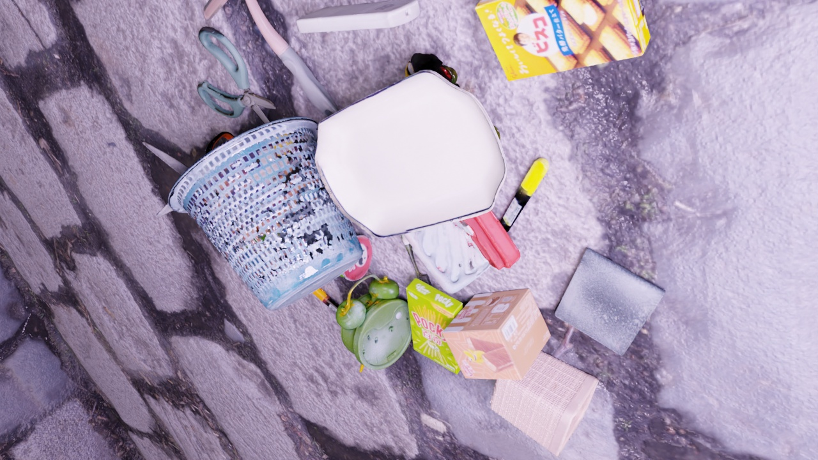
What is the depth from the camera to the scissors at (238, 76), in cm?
88.2
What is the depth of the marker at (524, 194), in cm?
69.3
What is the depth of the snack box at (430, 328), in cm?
87.1
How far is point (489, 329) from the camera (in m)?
0.736
